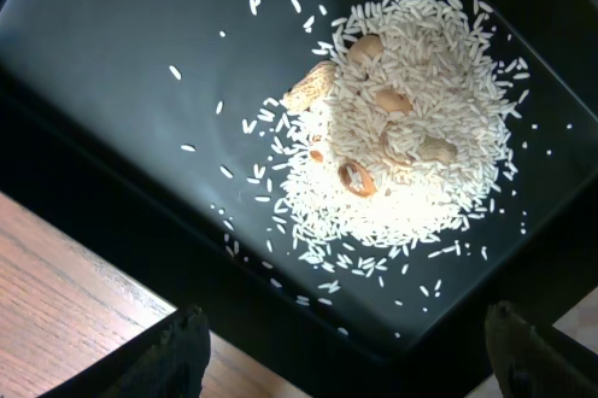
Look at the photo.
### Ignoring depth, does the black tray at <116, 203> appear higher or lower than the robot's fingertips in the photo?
higher

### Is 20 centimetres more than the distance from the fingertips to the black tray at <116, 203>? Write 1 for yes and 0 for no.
1

